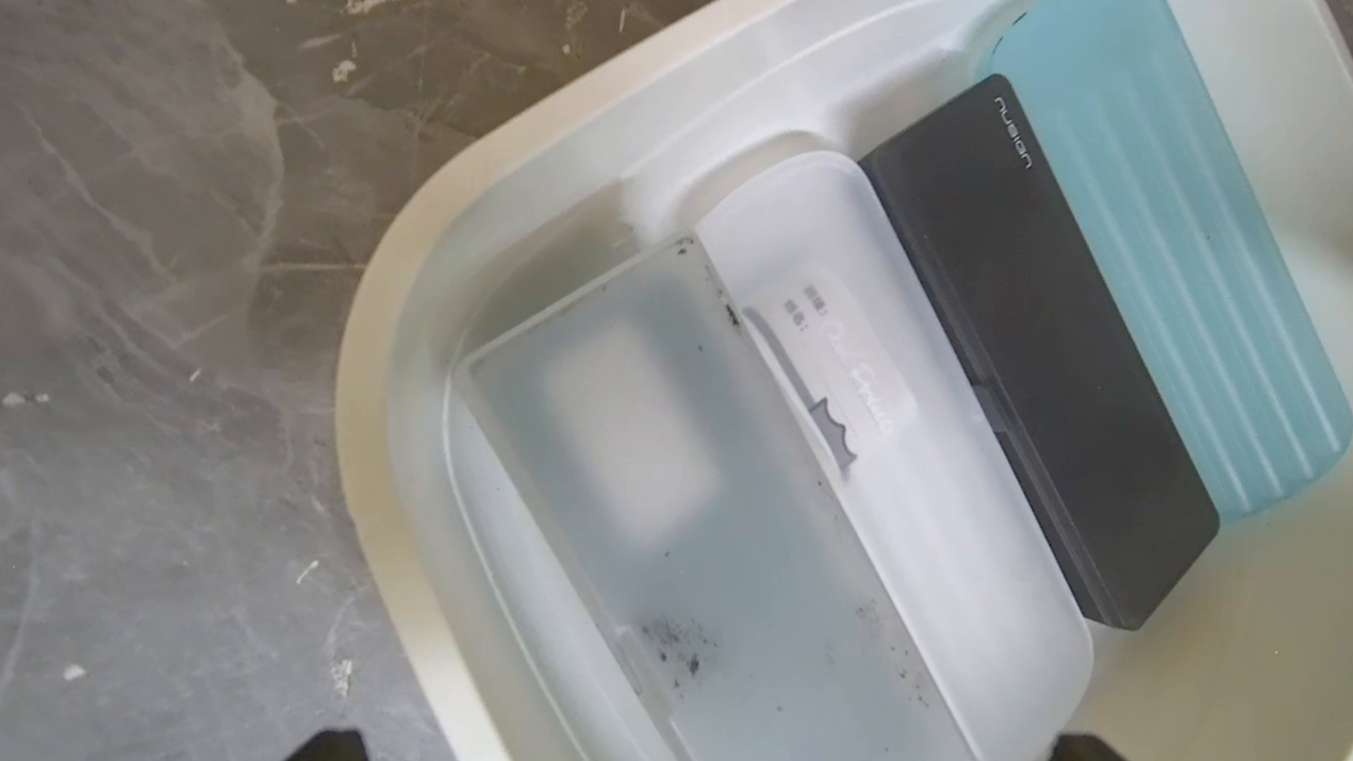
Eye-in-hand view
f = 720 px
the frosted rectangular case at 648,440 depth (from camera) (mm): 182
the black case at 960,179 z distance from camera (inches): 10.3
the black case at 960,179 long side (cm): 19.7
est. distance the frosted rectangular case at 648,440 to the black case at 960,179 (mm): 158
